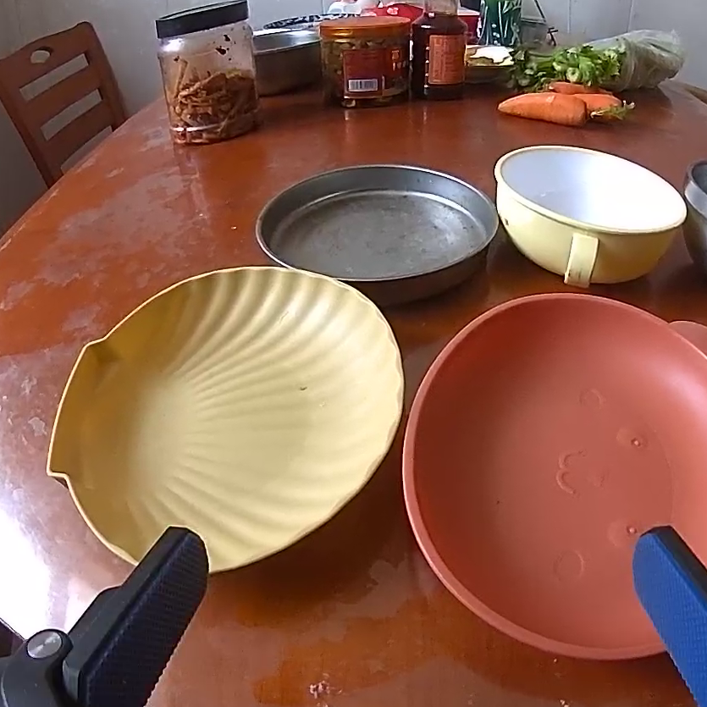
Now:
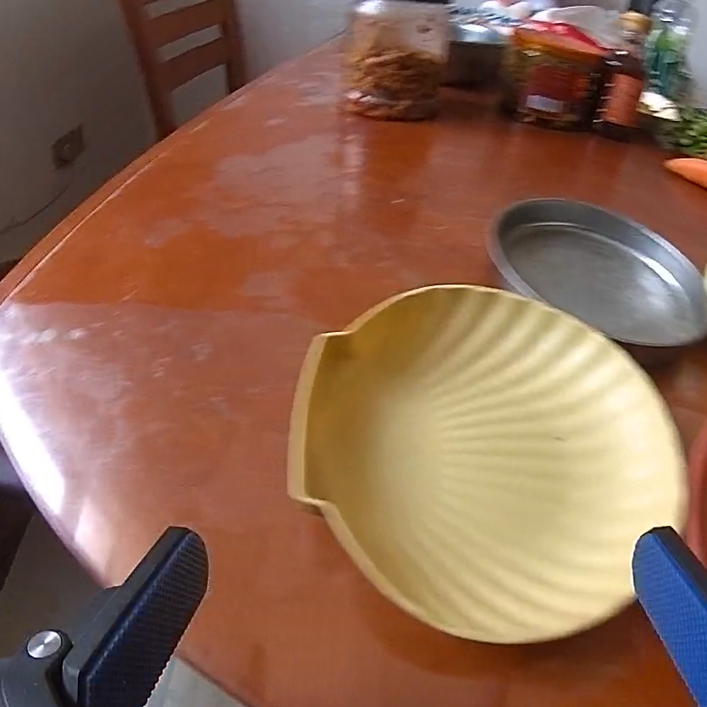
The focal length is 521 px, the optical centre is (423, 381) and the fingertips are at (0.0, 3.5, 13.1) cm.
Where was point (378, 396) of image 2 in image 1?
[142, 389]
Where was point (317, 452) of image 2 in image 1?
[79, 443]
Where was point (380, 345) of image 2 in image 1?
[144, 344]
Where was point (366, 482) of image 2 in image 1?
[127, 465]
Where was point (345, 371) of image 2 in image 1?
[109, 372]
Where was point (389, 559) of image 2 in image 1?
[131, 523]
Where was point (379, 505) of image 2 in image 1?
[136, 479]
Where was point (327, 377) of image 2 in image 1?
[90, 381]
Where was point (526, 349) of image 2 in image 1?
[272, 314]
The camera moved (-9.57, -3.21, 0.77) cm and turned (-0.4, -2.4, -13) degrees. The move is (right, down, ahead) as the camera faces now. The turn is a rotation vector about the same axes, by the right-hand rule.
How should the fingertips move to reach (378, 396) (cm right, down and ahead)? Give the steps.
Match in image 1: (142, 389)
Lens distortion: too large to triangulate
Depth ≈ 20.7 cm
Right of the camera = (x − centre x) × depth ÷ focal length = (378 − 423) × 20.7 ÷ 521 = -1.8 cm
Down from the camera = (y − centre y) × depth ÷ focal length = (396 − 381) × 20.7 ÷ 521 = 0.6 cm
Offset = (right, down, depth) − fingertips = (-1.8, 0.6, 20.7) − (0.0, 3.5, 13.1) = (-1.8, -2.9, 7.6) cm
Would the fingertips close on that exact spot? no
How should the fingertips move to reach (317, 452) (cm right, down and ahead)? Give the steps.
Match in image 1: (79, 443)
Lens distortion: too large to triangulate
Depth ≈ 17.3 cm
Right of the camera = (x − centre x) × depth ÷ focal length = (317 − 423) × 17.3 ÷ 521 = -3.5 cm
Down from the camera = (y − centre y) × depth ÷ focal length = (452 − 381) × 17.3 ÷ 521 = 2.4 cm
Offset = (right, down, depth) − fingertips = (-3.5, 2.4, 17.3) − (0.0, 3.5, 13.1) = (-3.5, -1.1, 4.2) cm
Would the fingertips close on that exact spot? no
